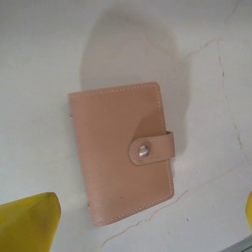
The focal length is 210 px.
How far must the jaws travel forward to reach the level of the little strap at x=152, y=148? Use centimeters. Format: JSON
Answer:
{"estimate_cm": 7.3}
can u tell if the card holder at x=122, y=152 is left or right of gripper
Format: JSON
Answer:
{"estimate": "left"}
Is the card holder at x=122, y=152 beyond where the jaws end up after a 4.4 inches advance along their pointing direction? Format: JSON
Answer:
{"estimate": false}
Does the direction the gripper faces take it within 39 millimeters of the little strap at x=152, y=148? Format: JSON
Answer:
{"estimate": true}
